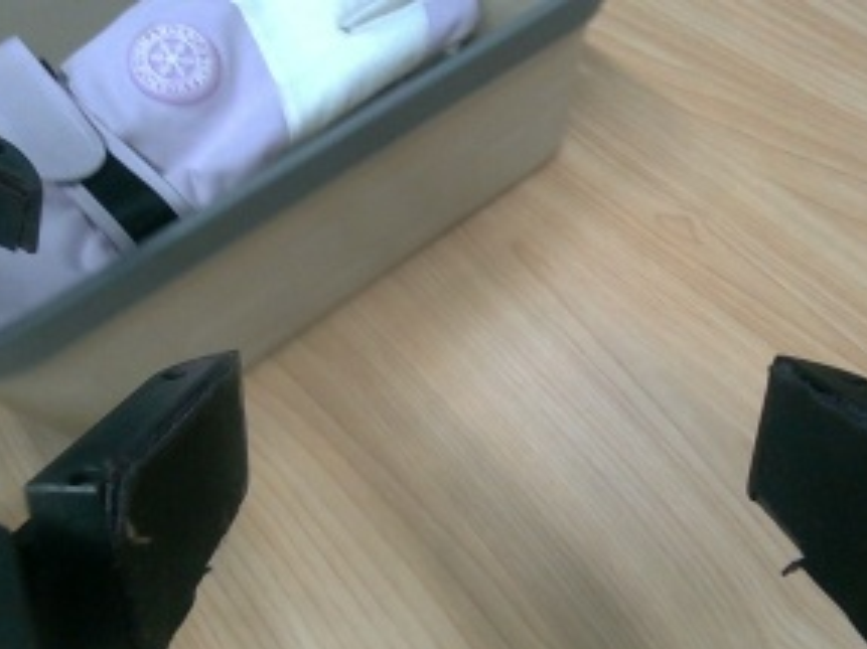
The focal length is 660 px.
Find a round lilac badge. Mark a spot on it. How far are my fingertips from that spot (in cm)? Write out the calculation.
Where the fingertips would meet: at (485, 400), depth: about 11.2 cm
Round lilac badge: at (173, 58), depth: about 22.8 cm
Forward = object depth - fingertip depth = 22.8 - 11.2 = 11.6 cm
Right of the fingertips: about -10.0 cm
Down from the fingertips: about -11.3 cm
Total distance = sqrt(forward^2 + right^2 + down^2) = sqrt(11.6^2 + (-10.0)^2 + (-11.3)^2) = 19.0 cm
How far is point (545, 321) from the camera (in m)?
0.256
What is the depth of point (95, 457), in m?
0.065
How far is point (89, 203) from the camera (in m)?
0.208
